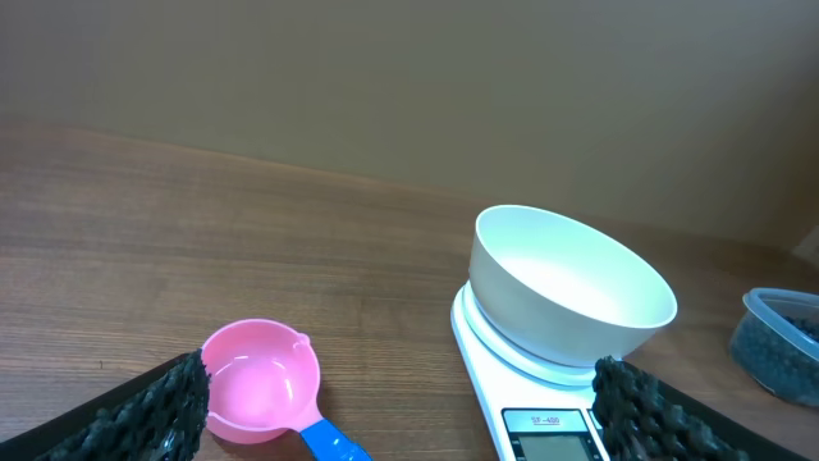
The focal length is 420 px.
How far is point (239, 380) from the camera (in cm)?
26.8
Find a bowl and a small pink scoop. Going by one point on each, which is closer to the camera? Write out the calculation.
Bowl: pixel (572, 295), depth ≈ 39.7 cm
Small pink scoop: pixel (260, 360), depth ≈ 27.8 cm
Comparison: 27.8 < 39.7
Closer to the camera: small pink scoop
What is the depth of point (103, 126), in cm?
53.0
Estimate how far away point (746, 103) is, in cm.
67.6
